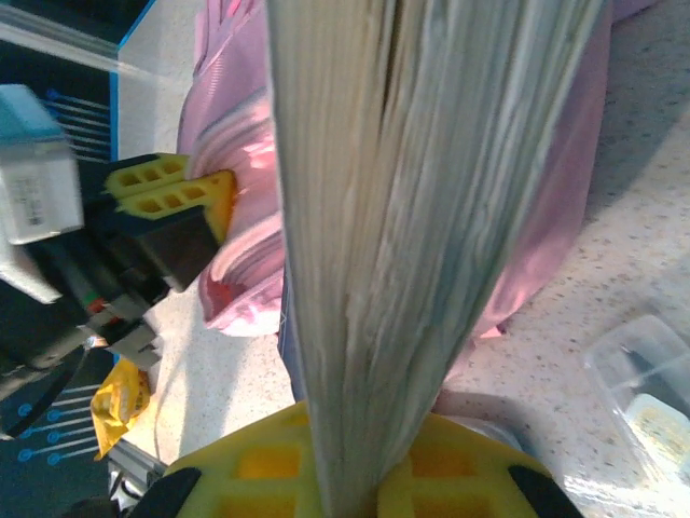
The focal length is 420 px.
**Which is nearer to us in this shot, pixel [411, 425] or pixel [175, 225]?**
pixel [411, 425]

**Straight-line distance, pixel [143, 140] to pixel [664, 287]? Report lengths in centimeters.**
71.5 centimetres

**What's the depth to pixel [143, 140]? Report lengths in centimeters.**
68.3 centimetres

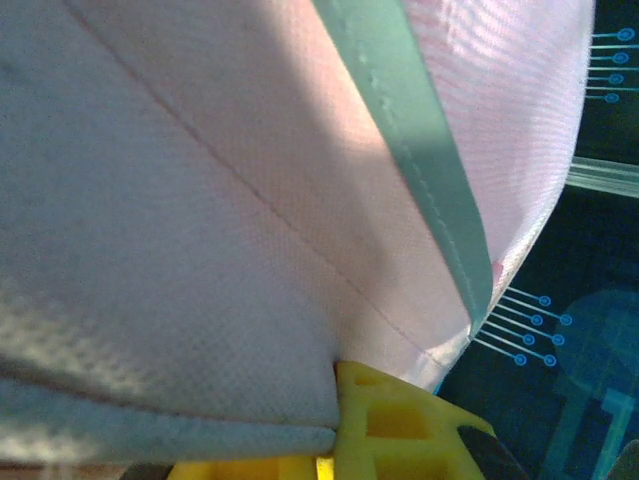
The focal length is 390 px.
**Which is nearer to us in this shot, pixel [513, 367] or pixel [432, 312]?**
pixel [432, 312]

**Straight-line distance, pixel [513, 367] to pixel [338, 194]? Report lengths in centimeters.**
68.6 centimetres

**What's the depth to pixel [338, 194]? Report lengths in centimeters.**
7.7 centimetres

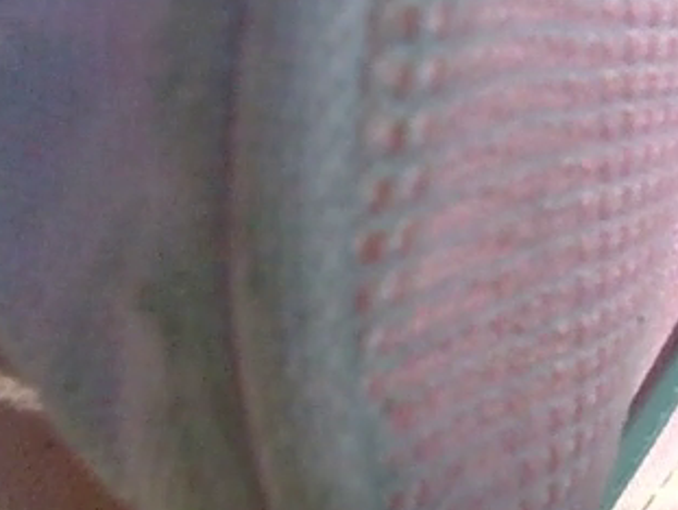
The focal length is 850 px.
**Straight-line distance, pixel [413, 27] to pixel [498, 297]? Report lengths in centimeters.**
2.0 centimetres

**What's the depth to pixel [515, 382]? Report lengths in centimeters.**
6.3 centimetres

